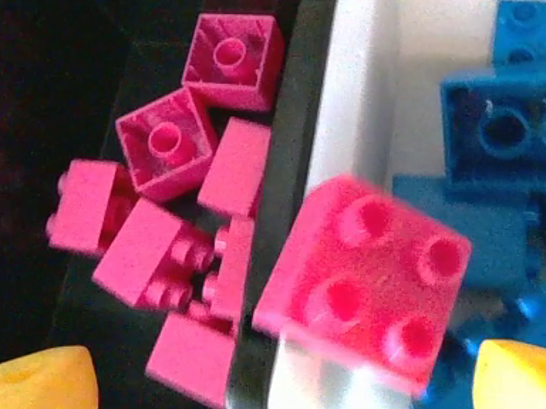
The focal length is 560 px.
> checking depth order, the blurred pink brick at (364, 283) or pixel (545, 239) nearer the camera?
the blurred pink brick at (364, 283)
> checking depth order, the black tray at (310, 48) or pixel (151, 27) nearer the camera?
the black tray at (310, 48)
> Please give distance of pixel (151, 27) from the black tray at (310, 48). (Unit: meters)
About 0.117 m, straight-line.
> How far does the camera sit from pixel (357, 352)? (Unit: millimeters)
It's about 105 mm away.
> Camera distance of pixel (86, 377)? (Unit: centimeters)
Looks like 9.3 cm.
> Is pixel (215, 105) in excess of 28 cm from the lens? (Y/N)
N
